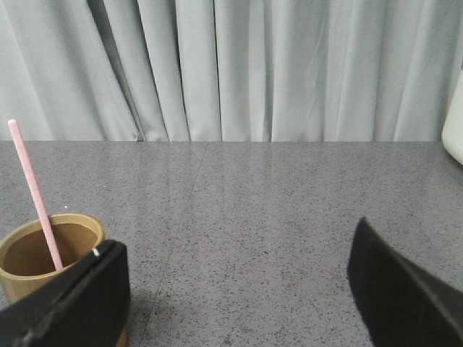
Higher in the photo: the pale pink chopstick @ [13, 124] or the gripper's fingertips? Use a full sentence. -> The pale pink chopstick @ [13, 124] is higher in the photo.
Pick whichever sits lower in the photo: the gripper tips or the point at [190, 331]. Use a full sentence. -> The point at [190, 331] is lower in the photo.
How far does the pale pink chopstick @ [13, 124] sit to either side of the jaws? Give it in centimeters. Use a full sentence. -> Measured sideways from the fingers, the position of the pale pink chopstick @ [13, 124] is 18.3 cm to the left.
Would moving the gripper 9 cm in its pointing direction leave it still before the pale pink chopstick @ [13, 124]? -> Yes
